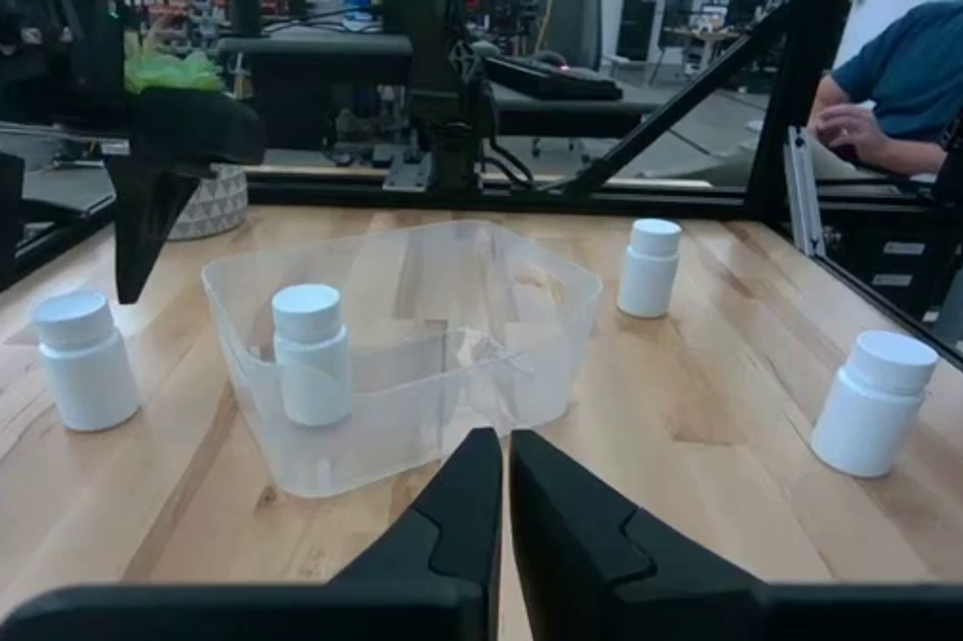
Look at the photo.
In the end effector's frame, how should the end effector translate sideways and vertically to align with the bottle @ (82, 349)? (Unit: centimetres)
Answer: left: 20.7 / down: 5.6
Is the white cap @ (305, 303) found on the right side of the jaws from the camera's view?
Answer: no
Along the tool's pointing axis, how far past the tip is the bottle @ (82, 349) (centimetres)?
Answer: 21.1
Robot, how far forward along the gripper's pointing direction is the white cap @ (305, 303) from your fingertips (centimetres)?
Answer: 21.0
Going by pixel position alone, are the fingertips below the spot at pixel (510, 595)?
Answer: no
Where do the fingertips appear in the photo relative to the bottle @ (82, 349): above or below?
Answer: below
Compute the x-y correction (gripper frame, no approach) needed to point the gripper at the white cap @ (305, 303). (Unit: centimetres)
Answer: left: 8.5 / down: 3.1
